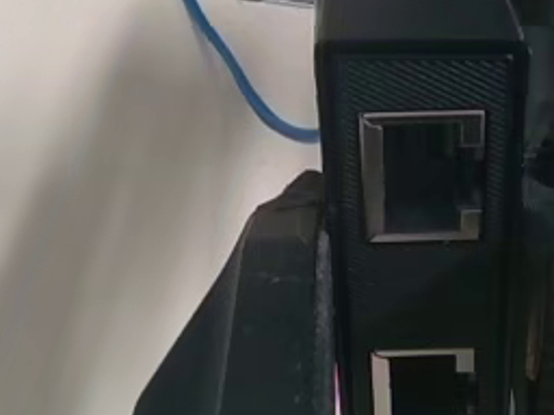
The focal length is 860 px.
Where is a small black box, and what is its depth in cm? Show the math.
Pixel: (416, 161)
Opposite edges: (327, 197), (518, 197)
Span in the image = 518 - 327 = 191 px
Actual span ~ 1.9 cm
Distance = focal length * actual span / span in the image = 860 * 1.9 / 191 = 8.6 cm
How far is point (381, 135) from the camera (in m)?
0.083
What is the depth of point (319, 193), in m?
0.092
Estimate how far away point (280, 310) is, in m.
0.069
